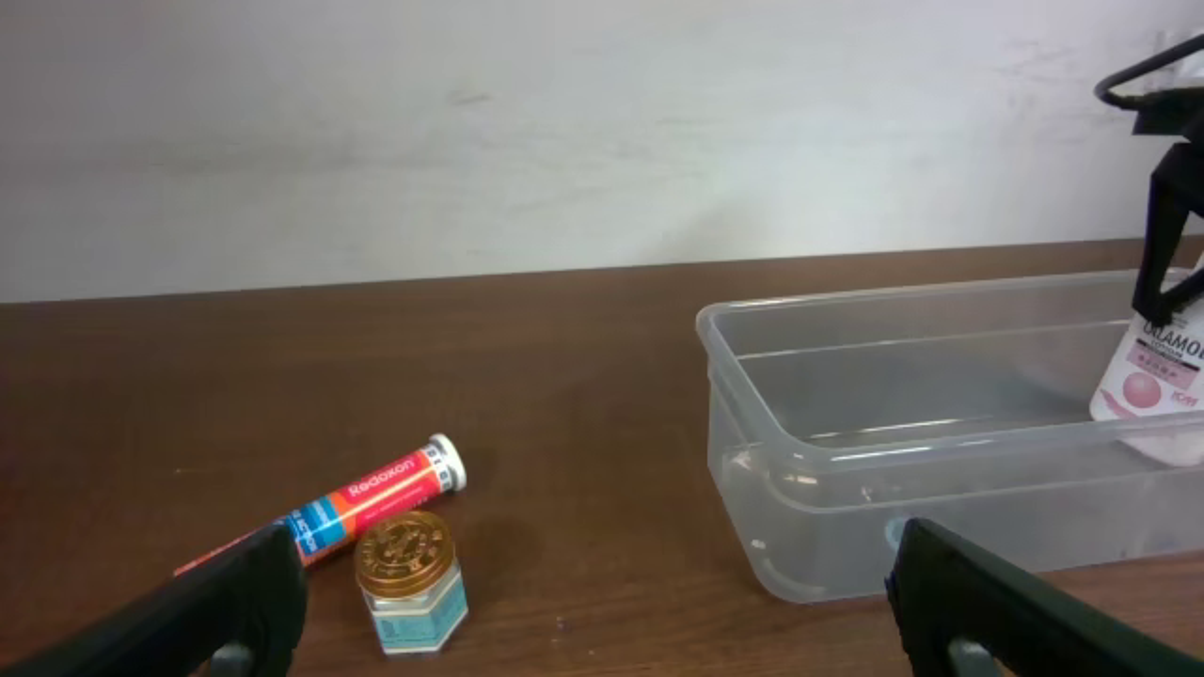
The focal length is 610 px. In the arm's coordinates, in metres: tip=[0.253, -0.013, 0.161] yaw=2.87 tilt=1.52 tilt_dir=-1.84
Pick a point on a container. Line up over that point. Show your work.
Container: pixel (900, 395)
Where the gripper would land: below the picture
Offset right in the picture ≈ 0.182 m
Offset up in the picture ≈ 0.245 m
Picture right, in the arm's axes = (cos(yaw), sin(yaw)) = (cos(2.87), sin(2.87)) = (-0.963, 0.268)
Picture up, in the arm's axes = (-sin(yaw), cos(yaw)) = (-0.268, -0.963)
Move = offset right × picture right + offset up × picture up = 0.182 × (-0.963, 0.268) + 0.245 × (-0.268, -0.963) = (-0.241, -0.187) m
Goal = tip + move = (0.253, -0.013) + (-0.241, -0.187) = (0.012, -0.200) m
Length of the move = √((-0.241)² + (-0.187)²) = 0.305 m
Lined up before moving (within 0.02 m)? 0.305 ≥ 0.02, so no
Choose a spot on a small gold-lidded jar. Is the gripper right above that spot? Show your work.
Small gold-lidded jar: pixel (407, 566)
Where the gripper would land: below the picture
Offset right in the picture ≈ -0.083 m
Offset up in the picture ≈ 0.111 m
Picture right, in the arm's axes = (cos(yaw), sin(yaw)) = (cos(2.87), sin(2.87)) = (-0.963, 0.268)
Picture up, in the arm's axes = (-sin(yaw), cos(yaw)) = (-0.268, -0.963)
Move = offset right × picture right + offset up × picture up = -0.083 × (-0.963, 0.268) + 0.111 × (-0.268, -0.963) = (0.050, -0.129) m
Goal = tip + move = (0.253, -0.013) + (0.050, -0.129) = (0.303, -0.142) m
Length of the move = √(0.050² + (-0.129)²) = 0.138 m
Lined up (within 0.02 m)? 0.138 ≥ 0.02, so no
